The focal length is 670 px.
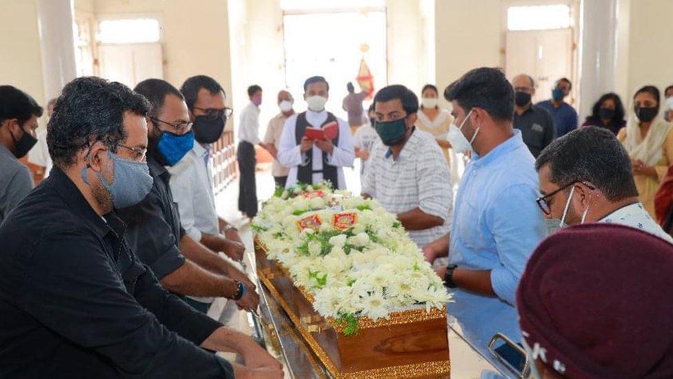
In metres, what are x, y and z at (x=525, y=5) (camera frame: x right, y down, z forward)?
(4.49, -4.37, 15.79)

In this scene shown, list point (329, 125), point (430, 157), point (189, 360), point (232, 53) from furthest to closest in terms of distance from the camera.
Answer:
1. point (232, 53)
2. point (329, 125)
3. point (430, 157)
4. point (189, 360)

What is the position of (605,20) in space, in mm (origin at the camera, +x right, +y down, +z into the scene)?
(3022, -1901, 7492)

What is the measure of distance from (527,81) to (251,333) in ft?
17.1

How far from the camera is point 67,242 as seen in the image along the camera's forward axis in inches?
70.3

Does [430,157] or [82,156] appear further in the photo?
[430,157]

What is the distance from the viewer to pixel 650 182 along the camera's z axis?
630 centimetres

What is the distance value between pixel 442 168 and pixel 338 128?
240cm

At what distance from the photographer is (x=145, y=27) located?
16062 mm

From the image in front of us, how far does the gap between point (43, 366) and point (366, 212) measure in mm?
1654

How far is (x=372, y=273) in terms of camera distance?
2.35 m

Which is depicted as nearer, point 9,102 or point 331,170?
point 9,102

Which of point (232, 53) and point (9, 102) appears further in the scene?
point (232, 53)

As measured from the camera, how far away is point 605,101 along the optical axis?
7484 millimetres

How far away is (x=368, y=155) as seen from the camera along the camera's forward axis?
7.91 meters

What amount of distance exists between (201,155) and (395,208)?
124cm

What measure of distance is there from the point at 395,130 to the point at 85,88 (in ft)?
8.11

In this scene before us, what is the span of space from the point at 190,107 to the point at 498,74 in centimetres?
196

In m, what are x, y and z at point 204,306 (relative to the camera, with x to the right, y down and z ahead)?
(-0.71, 0.63, 3.59)

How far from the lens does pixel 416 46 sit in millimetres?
18500

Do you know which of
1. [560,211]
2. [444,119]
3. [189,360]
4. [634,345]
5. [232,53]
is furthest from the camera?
[232,53]

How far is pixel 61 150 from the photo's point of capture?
1985 mm

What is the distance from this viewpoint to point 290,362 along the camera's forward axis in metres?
2.55
